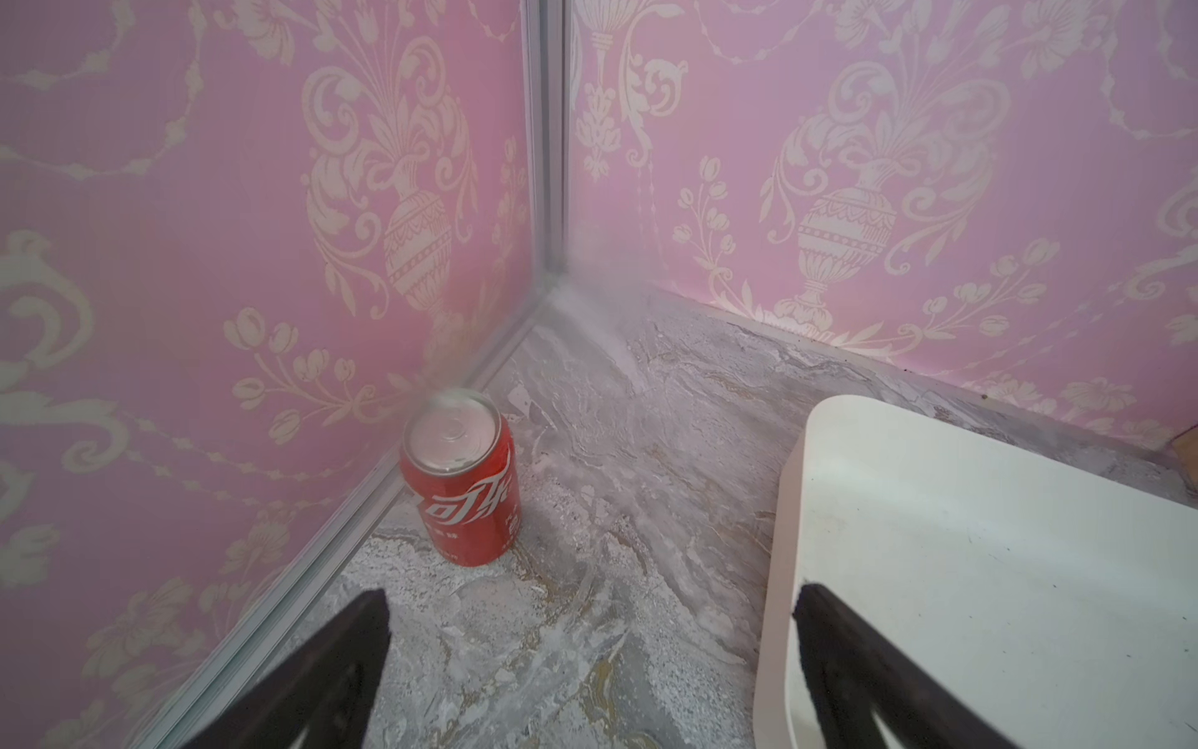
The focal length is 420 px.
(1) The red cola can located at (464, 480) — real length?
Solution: 4.5 inches
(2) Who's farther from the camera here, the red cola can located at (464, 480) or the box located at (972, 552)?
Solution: the box
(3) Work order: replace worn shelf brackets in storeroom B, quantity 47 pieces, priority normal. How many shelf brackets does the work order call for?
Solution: The work order calls for 47 pieces.
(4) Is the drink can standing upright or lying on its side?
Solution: The can is standing upright.
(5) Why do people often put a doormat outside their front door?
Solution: They use it so people can wipe dirt and water off their shoes before going inside.
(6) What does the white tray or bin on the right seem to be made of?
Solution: It seems to be made of smooth plastic.
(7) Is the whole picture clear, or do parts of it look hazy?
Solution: Parts of it look hazy, especially around the corner where the walls meet.
